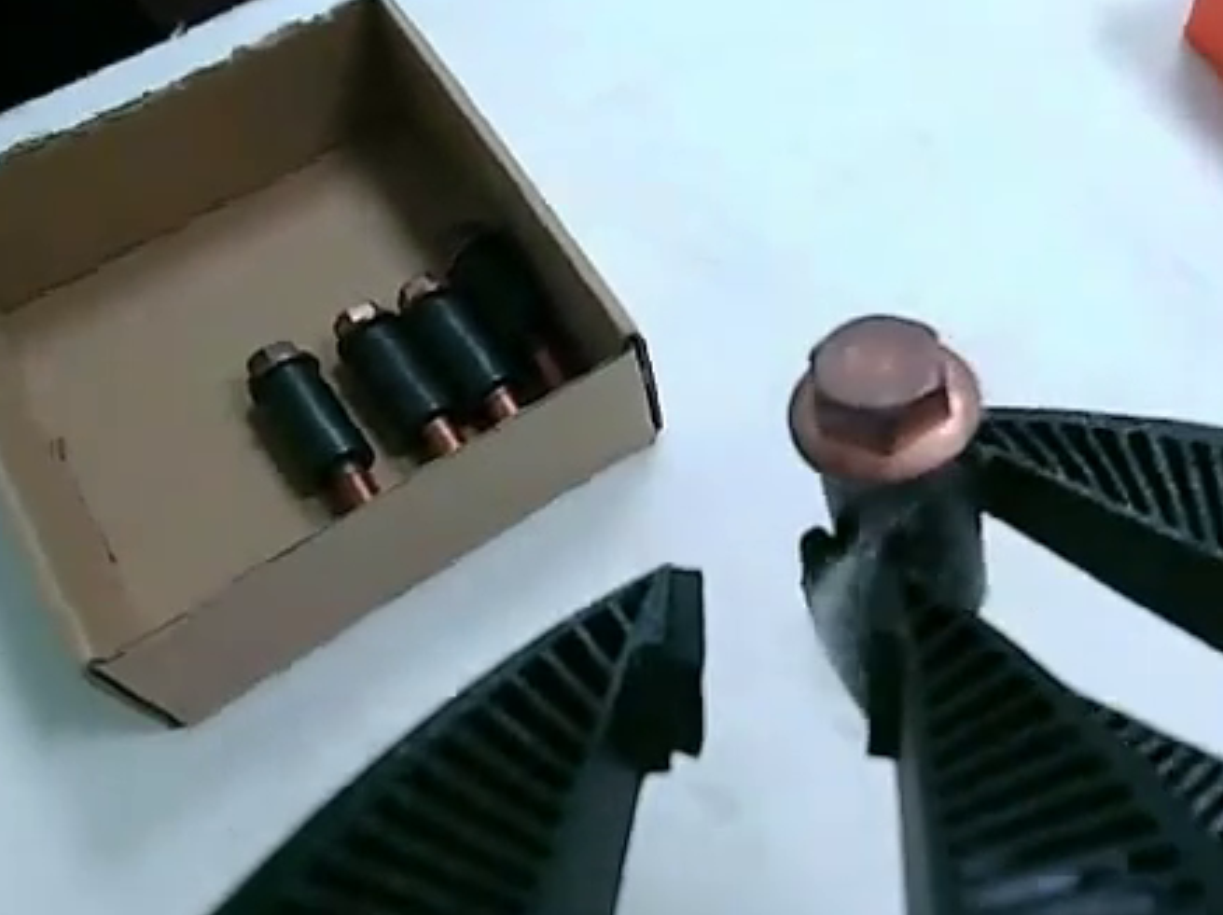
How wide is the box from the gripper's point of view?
155 millimeters

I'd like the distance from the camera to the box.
401 millimeters

